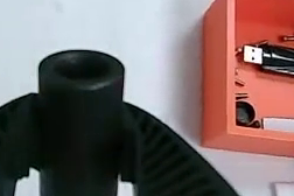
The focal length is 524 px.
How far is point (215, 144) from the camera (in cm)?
34.5
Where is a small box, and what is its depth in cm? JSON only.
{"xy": [216, 76], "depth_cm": 35.0}
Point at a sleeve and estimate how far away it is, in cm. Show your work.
Pixel: (79, 162)
Opposite edges: (34, 137), (133, 137)
Span in the image = 133 − 34 = 99 px
Real span ≈ 2.5 cm
Distance from the camera = focal length × real span ÷ span in the image = 524 × 2.5 ÷ 99 = 13.2 cm
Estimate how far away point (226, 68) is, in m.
0.331
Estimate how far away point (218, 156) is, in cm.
35.7
